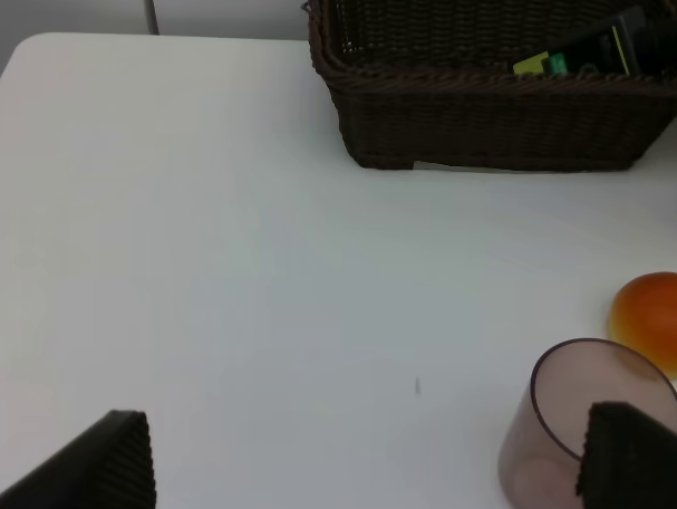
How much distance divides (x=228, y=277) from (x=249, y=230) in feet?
0.150

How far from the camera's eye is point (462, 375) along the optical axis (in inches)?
16.62

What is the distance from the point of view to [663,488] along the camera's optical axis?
0.310 ft

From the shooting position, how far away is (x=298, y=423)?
0.397 m

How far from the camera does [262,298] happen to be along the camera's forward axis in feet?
1.496

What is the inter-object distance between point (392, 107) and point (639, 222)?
0.210 m

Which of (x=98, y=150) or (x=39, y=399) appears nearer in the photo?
(x=39, y=399)

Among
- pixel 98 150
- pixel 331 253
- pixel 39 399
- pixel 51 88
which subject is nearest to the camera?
pixel 39 399

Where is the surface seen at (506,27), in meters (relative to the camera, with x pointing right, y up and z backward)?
(0.151, 0.203, -0.612)

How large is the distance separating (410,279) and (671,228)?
210mm

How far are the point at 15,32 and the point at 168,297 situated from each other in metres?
0.389

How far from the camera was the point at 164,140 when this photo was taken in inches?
21.89

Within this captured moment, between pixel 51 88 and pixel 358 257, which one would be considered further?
pixel 51 88

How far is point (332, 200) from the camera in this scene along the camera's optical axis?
0.521m

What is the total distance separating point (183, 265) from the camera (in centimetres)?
47.2

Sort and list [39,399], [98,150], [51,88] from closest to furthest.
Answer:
[39,399]
[98,150]
[51,88]

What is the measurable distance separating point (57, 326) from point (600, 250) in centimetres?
37.8

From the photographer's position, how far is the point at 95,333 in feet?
1.419

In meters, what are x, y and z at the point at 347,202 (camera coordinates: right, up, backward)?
(0.007, 0.040, -0.519)

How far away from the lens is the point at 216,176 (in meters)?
0.531

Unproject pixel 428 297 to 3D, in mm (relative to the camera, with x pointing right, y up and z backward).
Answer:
(62, -29, -462)

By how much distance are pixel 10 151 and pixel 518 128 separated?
0.391m

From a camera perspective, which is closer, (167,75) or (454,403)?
(454,403)
